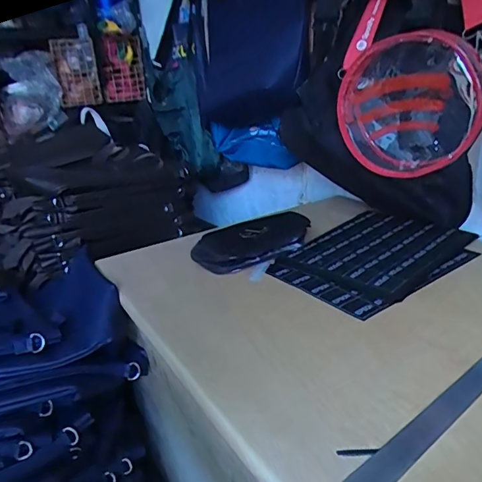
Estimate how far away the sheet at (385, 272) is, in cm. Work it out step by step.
Edge pixels: (266, 272), (477, 253)
True span ≈ 35.3 cm
Span in pixels = √((477 − 266)² + (272 − 253)²) = 212 px
Focal length ≈ 460 px
Distance = focal length × true span ÷ span in pixels = 460 × 35.3 ÷ 212 = 76.6 cm
